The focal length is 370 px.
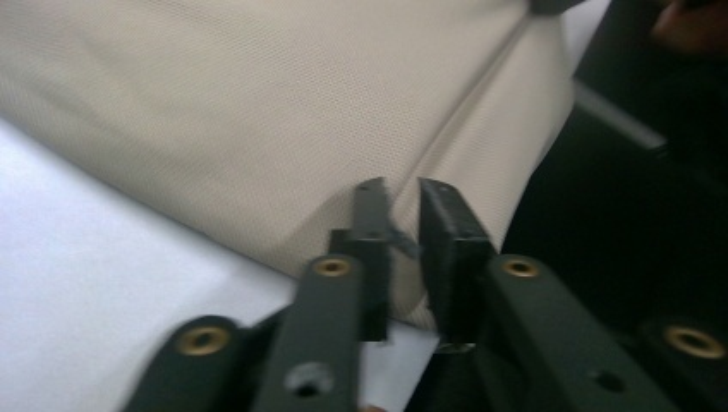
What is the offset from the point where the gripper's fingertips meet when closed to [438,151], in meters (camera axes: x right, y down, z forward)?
(0.014, -0.019, 0.008)

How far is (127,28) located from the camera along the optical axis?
0.102 m

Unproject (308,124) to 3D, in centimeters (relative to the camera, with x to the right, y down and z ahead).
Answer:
(-1.6, -2.3, 10.6)

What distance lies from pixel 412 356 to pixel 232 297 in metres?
0.051

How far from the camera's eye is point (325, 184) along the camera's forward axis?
0.329 feet

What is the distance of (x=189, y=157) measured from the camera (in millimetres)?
92

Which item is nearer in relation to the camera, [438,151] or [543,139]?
[438,151]

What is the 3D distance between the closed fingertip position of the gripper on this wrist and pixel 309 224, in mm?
29

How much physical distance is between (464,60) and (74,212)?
0.449ft

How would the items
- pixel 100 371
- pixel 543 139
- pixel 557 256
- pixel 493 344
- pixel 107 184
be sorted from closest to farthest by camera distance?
1. pixel 493 344
2. pixel 100 371
3. pixel 107 184
4. pixel 543 139
5. pixel 557 256

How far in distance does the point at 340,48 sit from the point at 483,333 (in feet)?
0.318

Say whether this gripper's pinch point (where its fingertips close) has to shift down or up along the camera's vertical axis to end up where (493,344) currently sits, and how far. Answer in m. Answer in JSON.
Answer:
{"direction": "down", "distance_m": 0.023}

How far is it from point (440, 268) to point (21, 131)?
0.415ft

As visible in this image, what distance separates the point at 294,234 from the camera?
0.092 m

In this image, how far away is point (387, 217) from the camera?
0.284 ft

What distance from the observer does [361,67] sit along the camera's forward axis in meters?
0.121

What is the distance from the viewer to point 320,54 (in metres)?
0.119

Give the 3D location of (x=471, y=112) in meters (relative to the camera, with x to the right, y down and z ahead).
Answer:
(0.039, -0.034, 0.135)

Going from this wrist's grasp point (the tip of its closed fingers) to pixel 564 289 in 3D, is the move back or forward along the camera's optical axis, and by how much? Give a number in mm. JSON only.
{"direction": "back", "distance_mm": 47}

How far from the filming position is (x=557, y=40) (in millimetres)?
184

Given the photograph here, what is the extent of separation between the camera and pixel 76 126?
10.2 cm

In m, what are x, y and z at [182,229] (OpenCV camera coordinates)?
(-0.053, 0.007, 0.110)

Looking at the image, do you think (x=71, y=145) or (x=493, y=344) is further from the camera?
(x=71, y=145)

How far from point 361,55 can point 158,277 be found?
0.091 m

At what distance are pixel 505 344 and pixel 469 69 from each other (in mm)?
109

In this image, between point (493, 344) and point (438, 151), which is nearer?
point (493, 344)

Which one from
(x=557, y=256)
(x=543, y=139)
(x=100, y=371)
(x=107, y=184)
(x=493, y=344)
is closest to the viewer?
(x=493, y=344)
